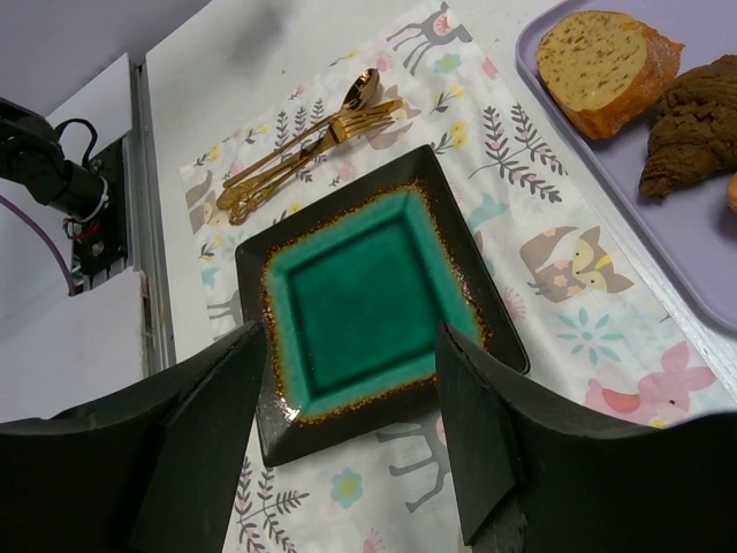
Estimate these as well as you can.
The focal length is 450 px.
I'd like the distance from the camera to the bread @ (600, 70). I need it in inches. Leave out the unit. 12.3
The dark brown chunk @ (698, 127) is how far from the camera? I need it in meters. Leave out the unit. 0.269
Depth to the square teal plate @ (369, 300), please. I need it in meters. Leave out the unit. 0.365
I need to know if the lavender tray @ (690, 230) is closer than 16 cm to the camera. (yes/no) No
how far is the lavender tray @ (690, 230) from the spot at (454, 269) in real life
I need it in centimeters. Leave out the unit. 15.3
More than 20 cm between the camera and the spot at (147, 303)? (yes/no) Yes
